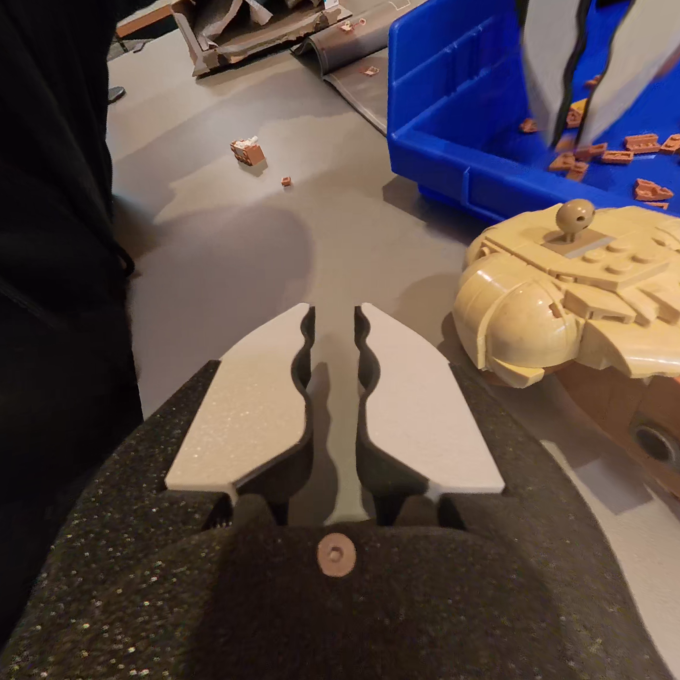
Please report the distance between the lens and the open booklet at (350, 53). Give it in mm.
374 millimeters.
How far back from the lens is the tan brick-built model at (568, 300)? Give it in mm.
96 millimeters.
Camera-wise, the single tiny brown brick at (286, 181) or pixel (547, 216), which is closer?
Pixel (547, 216).
